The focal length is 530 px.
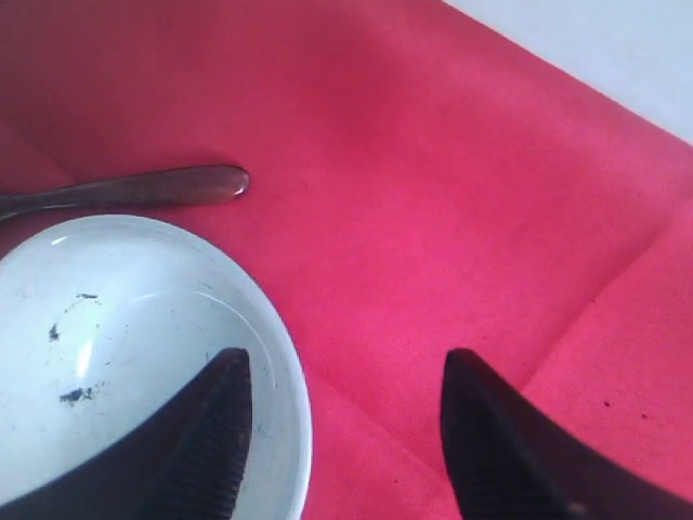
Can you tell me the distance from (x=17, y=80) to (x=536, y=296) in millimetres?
231

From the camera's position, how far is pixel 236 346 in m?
0.207

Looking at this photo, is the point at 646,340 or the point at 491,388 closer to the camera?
the point at 491,388

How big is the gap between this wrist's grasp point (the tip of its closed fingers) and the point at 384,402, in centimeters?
8.2

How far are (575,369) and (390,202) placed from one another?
86 mm

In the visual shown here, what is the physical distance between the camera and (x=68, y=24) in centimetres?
22.9

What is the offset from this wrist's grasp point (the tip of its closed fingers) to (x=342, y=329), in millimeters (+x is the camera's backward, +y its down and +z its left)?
(-80, 0, 2)

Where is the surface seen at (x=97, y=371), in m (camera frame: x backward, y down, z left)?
(-0.213, 0.052, 0.098)

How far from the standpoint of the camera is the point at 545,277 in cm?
18.5

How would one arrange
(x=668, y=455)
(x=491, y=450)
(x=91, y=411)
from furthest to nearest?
1. (x=91, y=411)
2. (x=668, y=455)
3. (x=491, y=450)

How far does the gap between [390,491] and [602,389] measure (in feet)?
0.270

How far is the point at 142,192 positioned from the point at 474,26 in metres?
0.141

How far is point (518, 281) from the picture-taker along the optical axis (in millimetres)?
187

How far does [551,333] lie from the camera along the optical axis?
184mm

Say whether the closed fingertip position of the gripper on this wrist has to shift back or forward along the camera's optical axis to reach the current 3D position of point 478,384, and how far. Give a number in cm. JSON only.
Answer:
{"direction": "back", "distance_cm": 2.2}

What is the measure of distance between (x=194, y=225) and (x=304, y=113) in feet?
0.207

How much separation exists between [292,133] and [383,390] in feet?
0.338

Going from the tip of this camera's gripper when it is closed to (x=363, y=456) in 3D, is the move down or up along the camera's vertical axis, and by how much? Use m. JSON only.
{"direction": "down", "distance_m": 0.046}

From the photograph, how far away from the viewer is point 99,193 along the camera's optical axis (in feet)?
0.716

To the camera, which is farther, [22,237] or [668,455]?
[22,237]

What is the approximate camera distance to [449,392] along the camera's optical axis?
0.363 feet

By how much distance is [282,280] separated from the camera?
206 mm

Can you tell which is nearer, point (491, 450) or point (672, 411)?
point (491, 450)

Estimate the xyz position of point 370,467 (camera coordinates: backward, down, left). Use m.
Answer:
(-0.197, 0.083, -0.010)

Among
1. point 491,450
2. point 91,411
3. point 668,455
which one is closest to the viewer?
point 491,450

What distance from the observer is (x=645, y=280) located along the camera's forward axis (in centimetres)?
17.7

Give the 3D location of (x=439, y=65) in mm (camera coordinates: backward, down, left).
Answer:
(-195, -63, -34)
